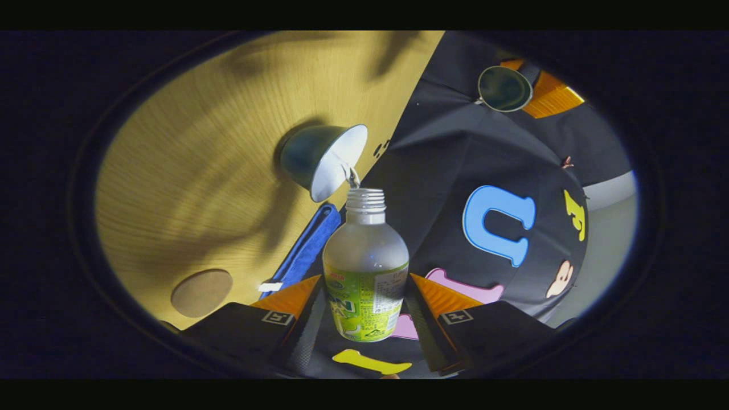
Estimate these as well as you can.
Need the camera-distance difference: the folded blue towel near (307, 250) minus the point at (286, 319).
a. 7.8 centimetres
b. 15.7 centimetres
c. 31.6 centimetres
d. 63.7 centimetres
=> c.
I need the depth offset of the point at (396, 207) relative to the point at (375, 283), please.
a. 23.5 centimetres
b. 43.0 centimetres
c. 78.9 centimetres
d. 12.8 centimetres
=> b.
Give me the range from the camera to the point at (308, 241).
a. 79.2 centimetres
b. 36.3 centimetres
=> b.
